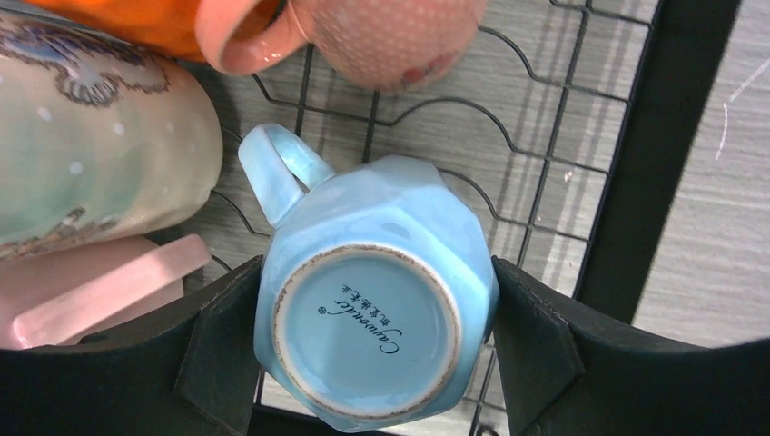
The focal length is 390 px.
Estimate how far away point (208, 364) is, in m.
0.10
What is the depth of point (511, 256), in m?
0.23
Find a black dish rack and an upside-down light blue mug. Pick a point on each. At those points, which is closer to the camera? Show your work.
Black dish rack: pixel (636, 163), depth ≈ 18.1 cm
Upside-down light blue mug: pixel (377, 291), depth ≈ 9.9 cm
Depths: 9.9 < 18.1
Closer to the camera: upside-down light blue mug
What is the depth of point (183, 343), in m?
0.08
